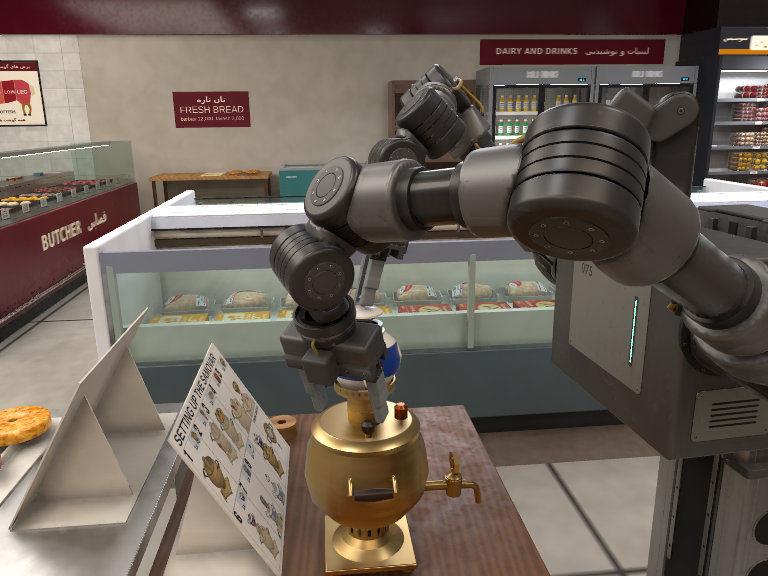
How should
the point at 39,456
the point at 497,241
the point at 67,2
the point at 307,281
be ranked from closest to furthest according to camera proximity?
the point at 307,281 → the point at 39,456 → the point at 497,241 → the point at 67,2

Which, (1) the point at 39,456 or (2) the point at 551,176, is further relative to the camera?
(1) the point at 39,456

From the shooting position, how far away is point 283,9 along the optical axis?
289.02 inches

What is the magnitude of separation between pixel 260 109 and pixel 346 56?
4.034 feet

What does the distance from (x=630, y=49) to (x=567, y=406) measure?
21.683ft

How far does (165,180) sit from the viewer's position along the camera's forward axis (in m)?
7.149

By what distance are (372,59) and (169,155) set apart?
2753 mm

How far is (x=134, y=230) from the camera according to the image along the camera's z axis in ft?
9.571

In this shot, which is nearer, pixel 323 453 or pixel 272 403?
pixel 323 453

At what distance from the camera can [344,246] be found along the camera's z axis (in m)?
0.636

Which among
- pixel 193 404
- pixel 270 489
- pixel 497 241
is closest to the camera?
pixel 193 404

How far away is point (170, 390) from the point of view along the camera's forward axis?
2.613m

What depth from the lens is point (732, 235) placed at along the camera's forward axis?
89.9cm

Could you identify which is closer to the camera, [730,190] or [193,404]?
[193,404]

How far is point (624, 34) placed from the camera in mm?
7816

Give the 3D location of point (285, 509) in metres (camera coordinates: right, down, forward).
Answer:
(-0.187, 0.420, 1.184)

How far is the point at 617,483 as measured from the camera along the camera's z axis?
2.498 meters

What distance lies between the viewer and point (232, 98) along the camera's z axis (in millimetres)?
7572

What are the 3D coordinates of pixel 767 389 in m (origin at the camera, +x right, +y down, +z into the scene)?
(0.407, 0.108, 0.662)

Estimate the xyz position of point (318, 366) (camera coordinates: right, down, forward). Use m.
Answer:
(-0.071, 0.085, 0.676)

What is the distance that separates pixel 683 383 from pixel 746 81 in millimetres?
8724

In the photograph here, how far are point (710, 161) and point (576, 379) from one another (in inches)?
327.03

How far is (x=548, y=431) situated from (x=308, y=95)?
5.876 meters
